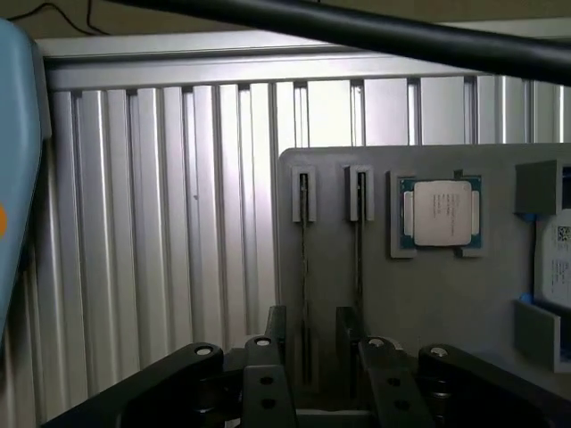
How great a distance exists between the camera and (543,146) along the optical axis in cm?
24.1

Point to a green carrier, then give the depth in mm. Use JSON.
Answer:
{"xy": [439, 210], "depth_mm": 227}

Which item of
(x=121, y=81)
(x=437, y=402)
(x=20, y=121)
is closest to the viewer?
(x=437, y=402)

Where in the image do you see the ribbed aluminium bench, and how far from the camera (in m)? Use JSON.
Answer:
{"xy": [160, 222], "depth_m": 0.254}

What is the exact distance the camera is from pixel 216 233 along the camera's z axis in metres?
0.25

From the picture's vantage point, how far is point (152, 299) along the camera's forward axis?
0.840ft

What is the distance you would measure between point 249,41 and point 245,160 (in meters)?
0.08

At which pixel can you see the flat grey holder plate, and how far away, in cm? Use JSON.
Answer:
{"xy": [427, 303], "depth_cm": 24.2}

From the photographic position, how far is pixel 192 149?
0.25 m

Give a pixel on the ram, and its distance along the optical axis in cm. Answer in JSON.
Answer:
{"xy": [304, 258], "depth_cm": 24.1}

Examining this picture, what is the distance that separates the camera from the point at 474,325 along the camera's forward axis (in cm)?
24.3

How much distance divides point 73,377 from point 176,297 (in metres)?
0.10

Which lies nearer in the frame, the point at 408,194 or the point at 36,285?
the point at 408,194

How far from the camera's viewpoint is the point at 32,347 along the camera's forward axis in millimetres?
259

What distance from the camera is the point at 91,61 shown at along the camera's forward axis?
250mm

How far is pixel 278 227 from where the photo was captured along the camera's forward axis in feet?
0.81

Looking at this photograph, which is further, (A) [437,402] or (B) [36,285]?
(B) [36,285]

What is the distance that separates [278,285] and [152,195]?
0.369 feet

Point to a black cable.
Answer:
[401,37]

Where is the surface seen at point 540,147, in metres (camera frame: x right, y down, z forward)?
(0.177, -0.049, 0.240)

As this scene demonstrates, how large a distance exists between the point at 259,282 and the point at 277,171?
0.08m

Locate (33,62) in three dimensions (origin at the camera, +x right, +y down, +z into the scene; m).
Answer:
(-0.159, -0.098, 0.219)
